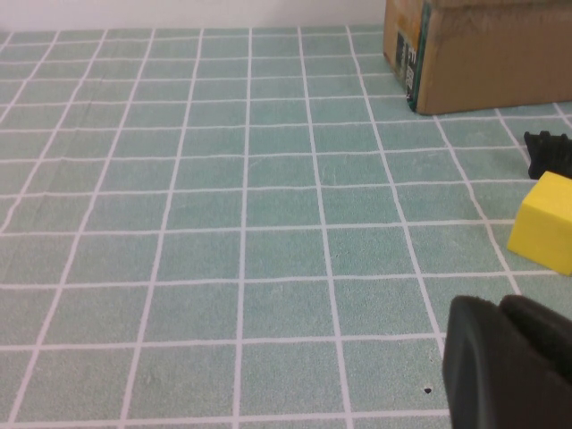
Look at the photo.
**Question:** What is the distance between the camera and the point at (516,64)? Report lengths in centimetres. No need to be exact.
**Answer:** roughly 40 cm

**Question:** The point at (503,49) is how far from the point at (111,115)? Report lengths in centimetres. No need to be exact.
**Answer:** roughly 29 cm

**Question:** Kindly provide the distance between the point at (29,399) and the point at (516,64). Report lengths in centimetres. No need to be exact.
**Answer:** roughly 37 cm

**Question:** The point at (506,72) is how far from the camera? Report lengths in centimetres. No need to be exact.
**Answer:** roughly 40 cm

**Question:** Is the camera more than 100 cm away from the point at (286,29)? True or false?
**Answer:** false

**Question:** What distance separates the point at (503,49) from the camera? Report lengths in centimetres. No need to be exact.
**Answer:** roughly 39 cm

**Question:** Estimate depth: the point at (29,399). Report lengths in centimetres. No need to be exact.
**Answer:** roughly 24 cm

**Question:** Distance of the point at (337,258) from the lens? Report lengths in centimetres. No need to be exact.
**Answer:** roughly 30 cm

